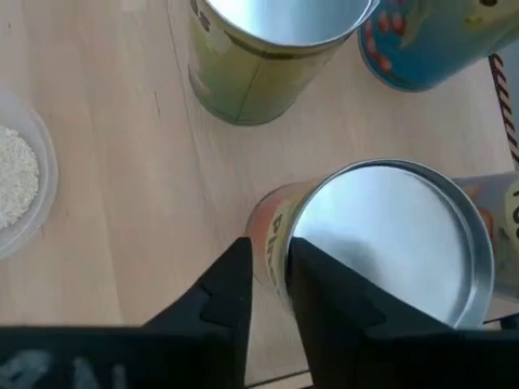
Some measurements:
For a straight-on approach to the round grey-topped can at pixel x=389, y=217, what lateral and vertical repositioning does the gripper need first, in m? Answer: right: 0.04; up: 0.01
What lateral correction lines the TCP up with the blue-green can at pixel x=425, y=37, in m? Answer: right: 0.08
Quick one: depth of the round grey-topped can at pixel x=389, y=217, in m? Answer: 0.12
How far away along the pointing direction is the blue-green can at pixel x=425, y=37 from the gripper fingertips, in m? Answer: 0.09
